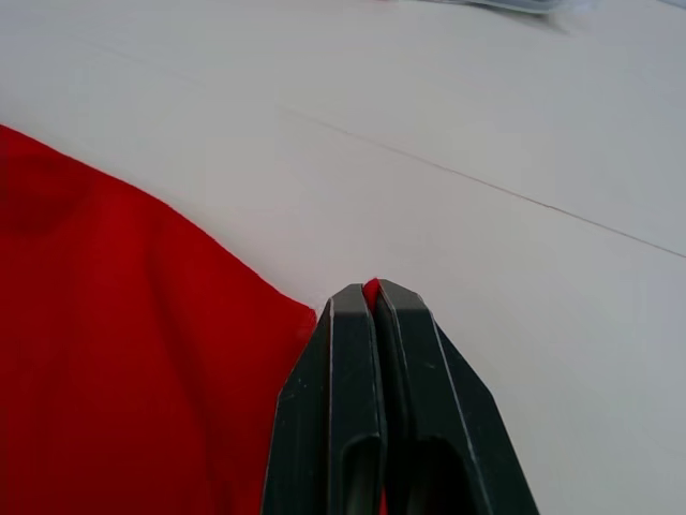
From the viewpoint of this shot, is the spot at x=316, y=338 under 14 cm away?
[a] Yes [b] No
a
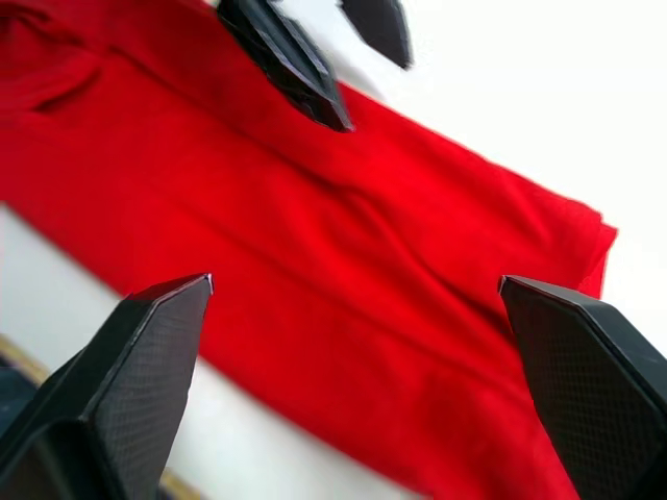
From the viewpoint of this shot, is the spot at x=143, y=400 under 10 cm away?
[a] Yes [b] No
a
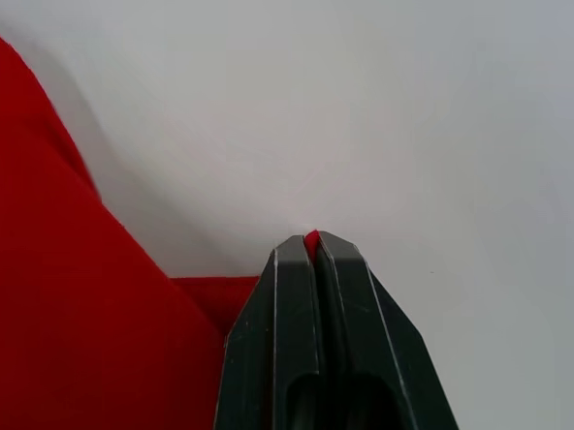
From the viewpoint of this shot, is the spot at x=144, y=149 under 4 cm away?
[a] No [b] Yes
a
